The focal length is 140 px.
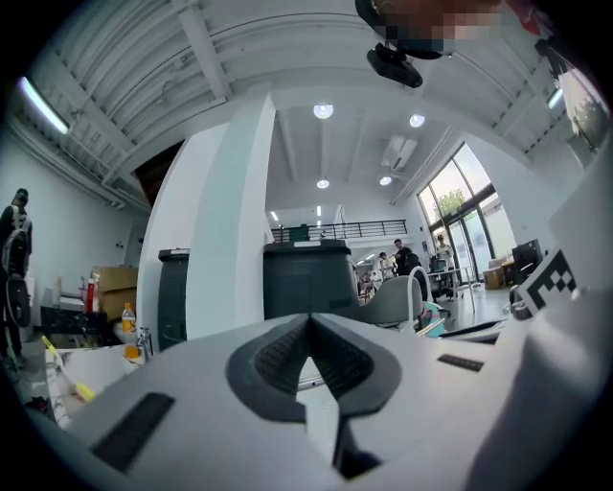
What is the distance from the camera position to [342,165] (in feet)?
18.870

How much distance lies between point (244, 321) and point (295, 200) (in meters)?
6.515

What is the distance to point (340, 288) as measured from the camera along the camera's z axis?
2.276 ft

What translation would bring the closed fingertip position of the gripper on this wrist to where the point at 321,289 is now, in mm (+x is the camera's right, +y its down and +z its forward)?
(61, 162, 570)

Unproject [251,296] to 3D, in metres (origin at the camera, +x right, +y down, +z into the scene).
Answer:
(-0.203, 0.190, 0.490)

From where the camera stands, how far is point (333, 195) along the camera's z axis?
6.538 meters

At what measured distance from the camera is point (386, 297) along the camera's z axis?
2.462 feet

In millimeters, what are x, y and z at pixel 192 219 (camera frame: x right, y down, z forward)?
(-1014, -225, 1067)

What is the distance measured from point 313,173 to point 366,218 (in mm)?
3216

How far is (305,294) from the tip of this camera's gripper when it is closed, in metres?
0.589

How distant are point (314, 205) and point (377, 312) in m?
6.128

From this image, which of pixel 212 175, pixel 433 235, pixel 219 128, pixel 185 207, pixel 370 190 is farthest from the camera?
pixel 370 190

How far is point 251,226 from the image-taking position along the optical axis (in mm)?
551

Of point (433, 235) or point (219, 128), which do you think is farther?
point (433, 235)

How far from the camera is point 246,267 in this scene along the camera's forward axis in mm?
483

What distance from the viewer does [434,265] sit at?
7.196 feet

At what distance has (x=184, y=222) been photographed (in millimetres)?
1009

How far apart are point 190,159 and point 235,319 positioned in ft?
5.189

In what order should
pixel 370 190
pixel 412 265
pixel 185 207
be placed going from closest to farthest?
pixel 185 207, pixel 412 265, pixel 370 190

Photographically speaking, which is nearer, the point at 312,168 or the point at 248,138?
the point at 248,138

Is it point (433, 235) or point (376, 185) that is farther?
point (376, 185)

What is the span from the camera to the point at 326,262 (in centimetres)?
72.6

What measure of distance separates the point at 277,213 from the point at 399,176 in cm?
596.2

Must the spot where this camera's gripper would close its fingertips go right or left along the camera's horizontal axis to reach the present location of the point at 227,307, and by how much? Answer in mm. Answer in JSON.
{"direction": "left", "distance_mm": 246}

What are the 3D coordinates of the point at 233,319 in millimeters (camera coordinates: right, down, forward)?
(-217, 220, 369)

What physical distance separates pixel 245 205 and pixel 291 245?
27.9 cm

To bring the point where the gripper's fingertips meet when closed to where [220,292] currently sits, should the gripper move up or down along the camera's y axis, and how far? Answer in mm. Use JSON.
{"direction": "down", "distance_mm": 92}
